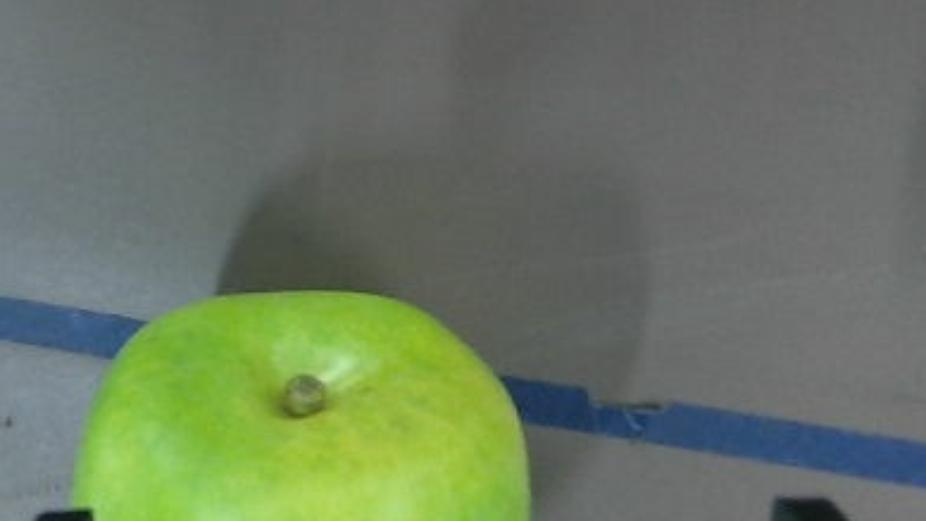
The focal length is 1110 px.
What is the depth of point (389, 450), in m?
0.17
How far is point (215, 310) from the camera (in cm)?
20.0
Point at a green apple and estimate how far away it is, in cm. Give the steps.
Pixel: (301, 474)
Endpoints: (74, 496), (527, 496)
Size in the image = 527 - 74 = 453 px
Physical size ≈ 7.4 cm
Distance from the camera = focal length * physical size / size in the image = 1110 * 7.4 / 453 = 18.1 cm
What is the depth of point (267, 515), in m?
0.17
